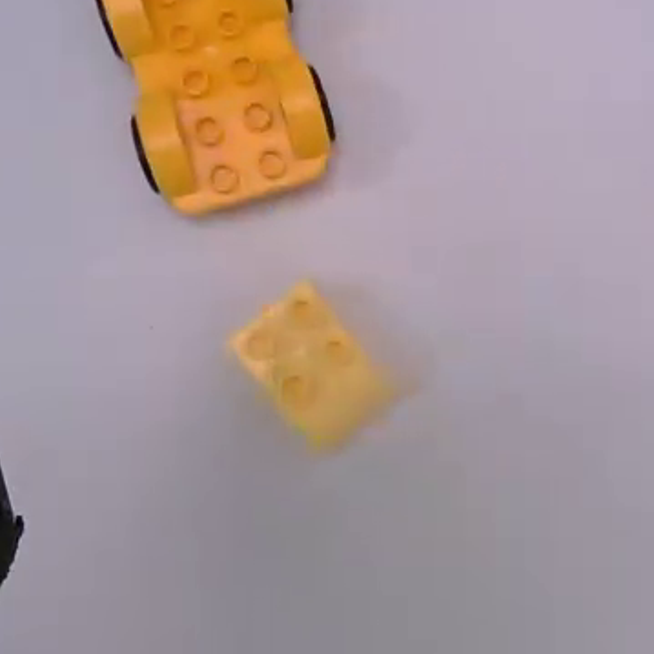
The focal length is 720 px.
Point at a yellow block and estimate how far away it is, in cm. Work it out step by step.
Location: (314, 365)
Edge pixels: (261, 311), (364, 425)
Size in the image = sqrt((364 - 261)^2 + (425 - 311)^2) = 154 px
True size: about 4.8 cm
Depth = focal length * true size / size in the image = 720 * 4.8 / 154 = 22.4 cm
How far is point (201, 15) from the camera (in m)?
0.229
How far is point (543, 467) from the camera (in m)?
0.237
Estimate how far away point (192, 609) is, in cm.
22.3
